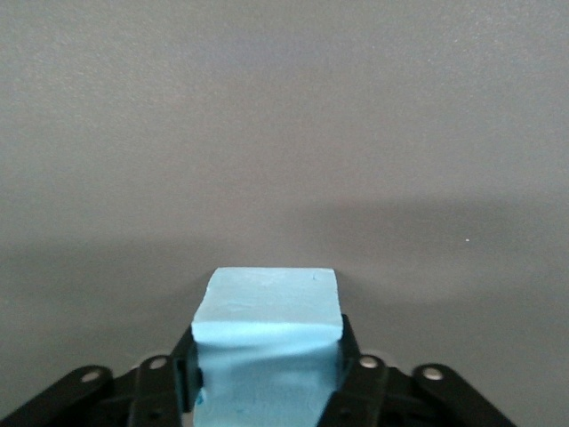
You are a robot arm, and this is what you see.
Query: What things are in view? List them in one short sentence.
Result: A light blue block, black gripper fingers with screws, and a plain grey surface.
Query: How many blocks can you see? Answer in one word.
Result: One
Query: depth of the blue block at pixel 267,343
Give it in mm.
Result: 132
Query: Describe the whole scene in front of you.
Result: My black gripper fingers come in from the bottom of the view, with a light blue block between them. Behind them is a plain grey surface with soft shadows and nothing else of note on it.
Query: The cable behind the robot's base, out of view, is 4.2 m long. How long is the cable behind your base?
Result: 4.2 m
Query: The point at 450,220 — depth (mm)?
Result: 183
